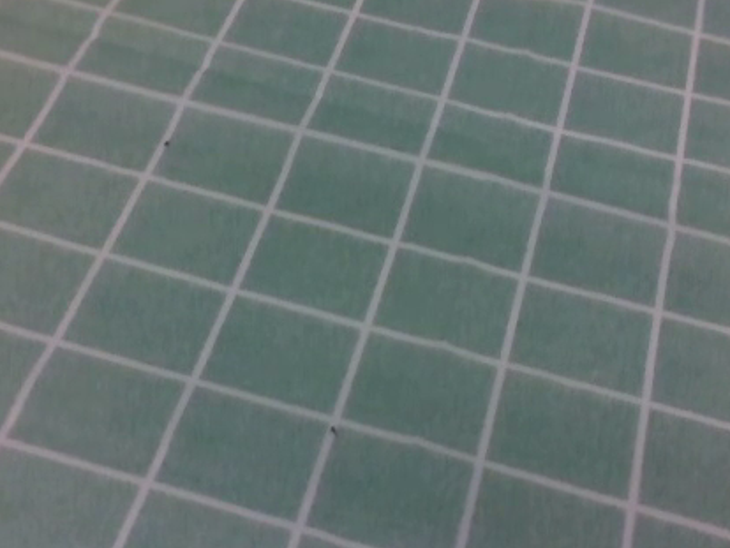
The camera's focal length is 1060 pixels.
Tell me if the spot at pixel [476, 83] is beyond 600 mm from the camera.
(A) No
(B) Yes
A
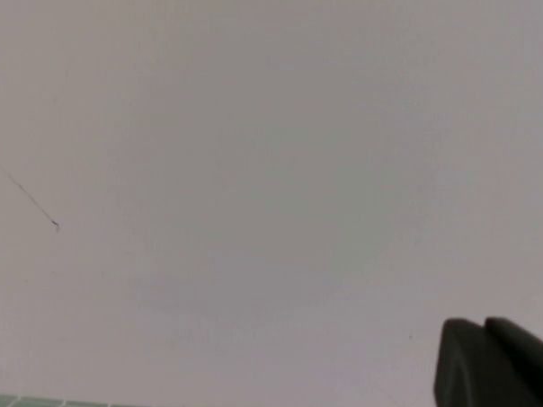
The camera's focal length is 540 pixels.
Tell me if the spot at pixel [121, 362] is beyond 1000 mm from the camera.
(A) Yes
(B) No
B
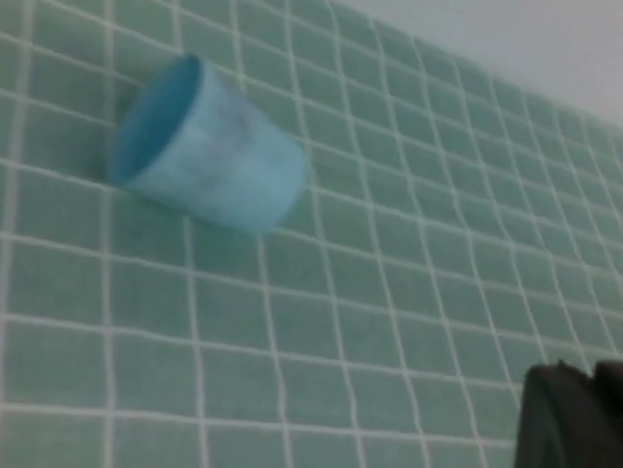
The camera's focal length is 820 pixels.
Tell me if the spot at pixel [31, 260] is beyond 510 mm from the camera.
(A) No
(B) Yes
A
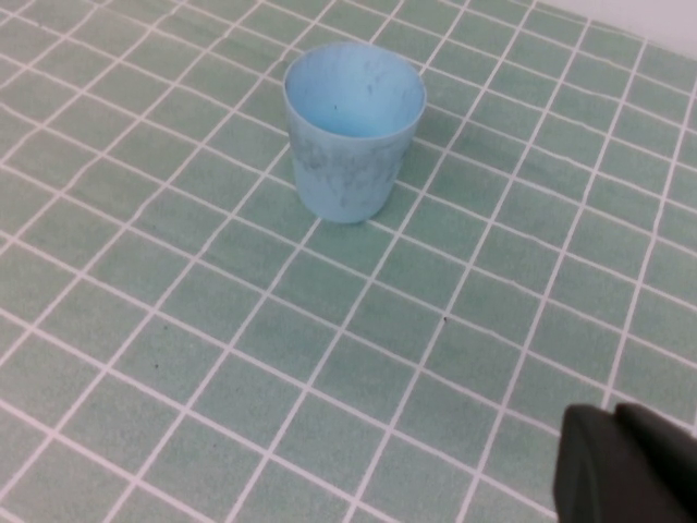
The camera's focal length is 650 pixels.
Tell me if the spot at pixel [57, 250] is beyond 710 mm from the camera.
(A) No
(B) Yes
A
